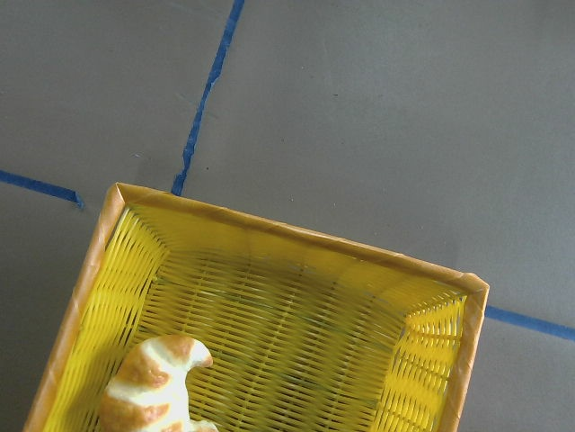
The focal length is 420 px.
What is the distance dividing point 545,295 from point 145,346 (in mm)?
335

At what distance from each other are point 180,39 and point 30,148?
0.175 m

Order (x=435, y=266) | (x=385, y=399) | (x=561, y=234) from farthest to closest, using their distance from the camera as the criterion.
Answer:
(x=561, y=234)
(x=385, y=399)
(x=435, y=266)

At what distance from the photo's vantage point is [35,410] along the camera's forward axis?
0.933 ft

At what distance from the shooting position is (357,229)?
370 millimetres

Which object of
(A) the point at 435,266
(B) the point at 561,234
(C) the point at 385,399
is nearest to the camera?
(A) the point at 435,266

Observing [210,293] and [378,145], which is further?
[378,145]

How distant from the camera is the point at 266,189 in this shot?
378 millimetres

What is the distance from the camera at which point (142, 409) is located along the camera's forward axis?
11.78 inches

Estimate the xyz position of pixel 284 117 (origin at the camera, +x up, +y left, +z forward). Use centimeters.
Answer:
(9.1, 0.4, 38.8)

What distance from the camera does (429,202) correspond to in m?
0.372

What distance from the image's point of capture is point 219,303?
35.4 centimetres

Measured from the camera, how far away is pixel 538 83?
38.5 centimetres

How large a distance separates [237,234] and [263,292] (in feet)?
0.208

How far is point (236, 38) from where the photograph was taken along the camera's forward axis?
1.315ft

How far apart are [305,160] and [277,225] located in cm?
10.1

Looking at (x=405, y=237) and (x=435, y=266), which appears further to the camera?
(x=405, y=237)

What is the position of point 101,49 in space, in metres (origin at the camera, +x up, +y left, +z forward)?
(0.161, 0.182, 0.403)

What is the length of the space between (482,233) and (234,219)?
0.722 feet

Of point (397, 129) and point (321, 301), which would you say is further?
point (397, 129)

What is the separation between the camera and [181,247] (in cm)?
35.6

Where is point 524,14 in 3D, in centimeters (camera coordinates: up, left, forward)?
(19.1, -22.5, 39.6)

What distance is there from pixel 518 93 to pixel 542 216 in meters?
0.116
